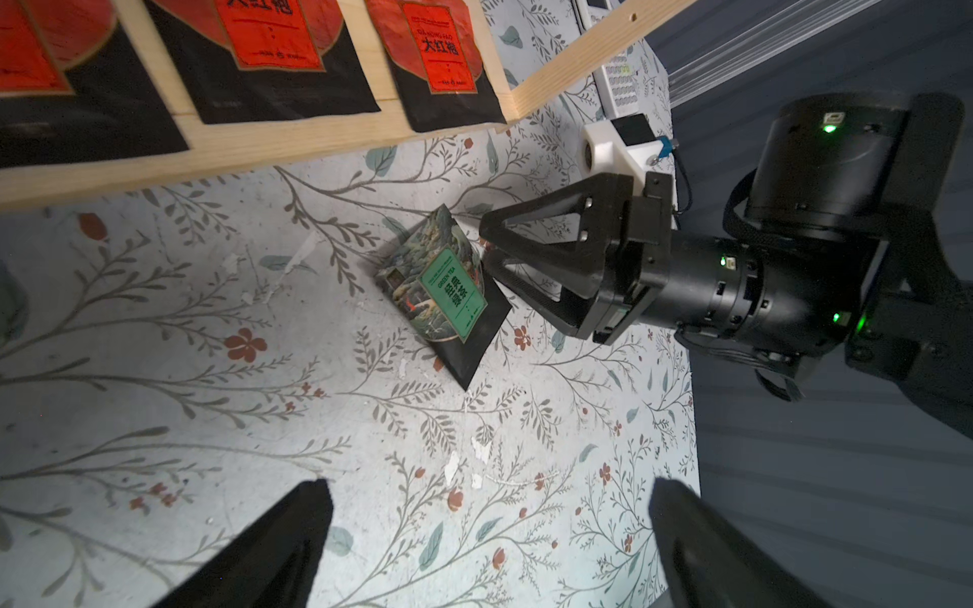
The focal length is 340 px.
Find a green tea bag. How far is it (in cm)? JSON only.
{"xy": [445, 294], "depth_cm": 21.3}
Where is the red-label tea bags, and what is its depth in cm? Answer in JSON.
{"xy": [269, 37], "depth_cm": 14.3}
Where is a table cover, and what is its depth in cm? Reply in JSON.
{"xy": [157, 315], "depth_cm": 13.1}
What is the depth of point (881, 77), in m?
0.44
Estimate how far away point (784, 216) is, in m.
0.18
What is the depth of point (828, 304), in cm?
17.8
